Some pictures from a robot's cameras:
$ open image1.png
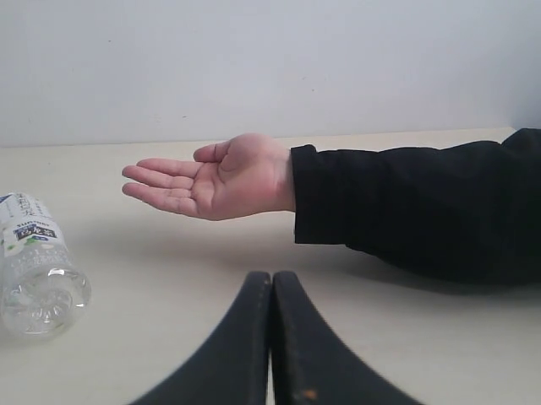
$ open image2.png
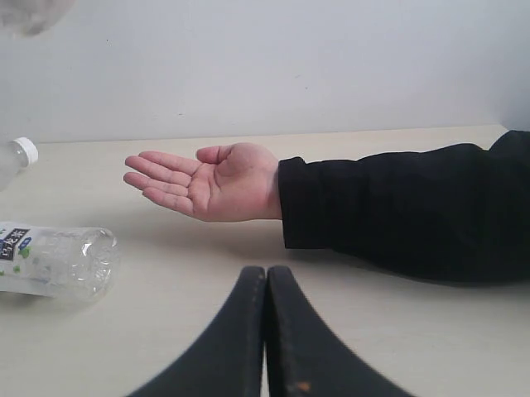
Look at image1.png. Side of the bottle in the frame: left.
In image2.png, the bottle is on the left.
